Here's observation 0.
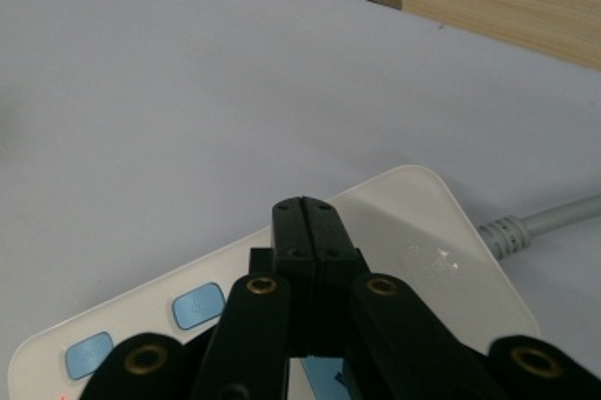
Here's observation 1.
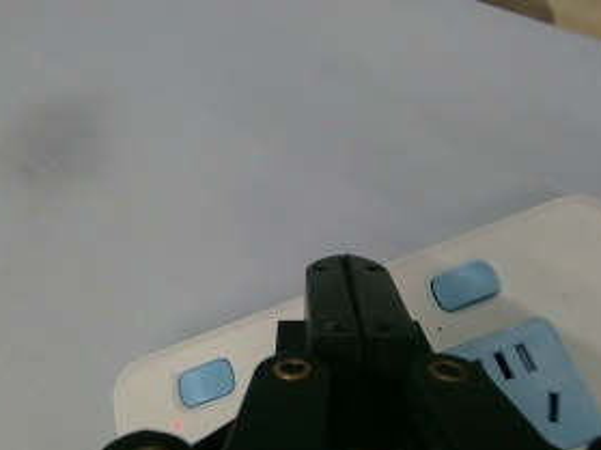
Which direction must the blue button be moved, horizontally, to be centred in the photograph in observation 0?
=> right
